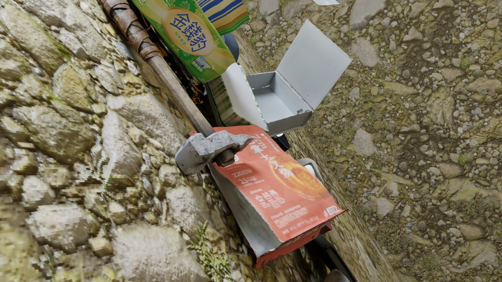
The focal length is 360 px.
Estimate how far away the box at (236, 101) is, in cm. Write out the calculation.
Edges: (235, 62), (265, 131)
Real size ≈ 14.8 cm
Size in pixels = sqrt((265 - 235)^2 + (131 - 62)^2) = 75 px
Depth = focal length * real size / size in pixels = 360 * 14.8 / 75 = 71.0 cm
